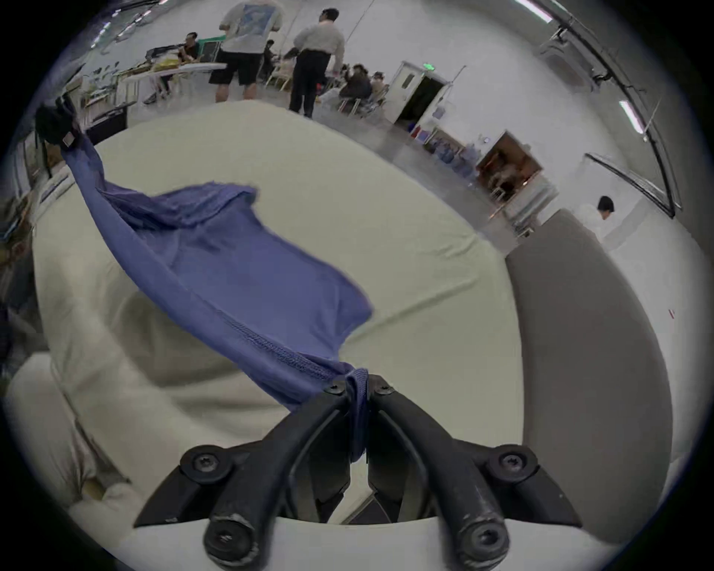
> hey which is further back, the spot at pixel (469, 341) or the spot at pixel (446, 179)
The spot at pixel (446, 179)
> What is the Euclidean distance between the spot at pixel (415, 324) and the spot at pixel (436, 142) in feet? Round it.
About 20 feet
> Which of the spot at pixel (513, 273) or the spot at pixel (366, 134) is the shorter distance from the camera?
The spot at pixel (513, 273)
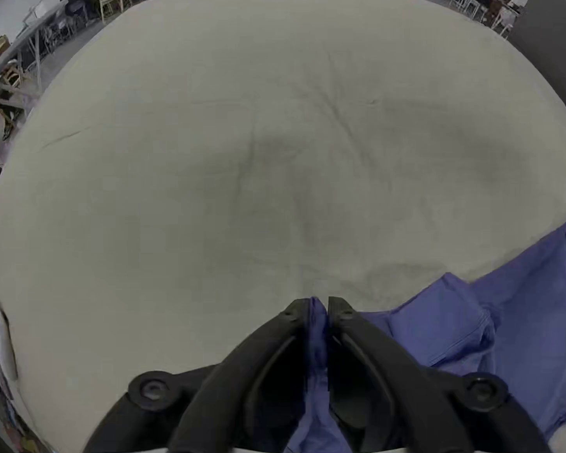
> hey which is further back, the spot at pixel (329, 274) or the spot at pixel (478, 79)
The spot at pixel (478, 79)
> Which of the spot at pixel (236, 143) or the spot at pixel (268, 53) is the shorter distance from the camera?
The spot at pixel (236, 143)
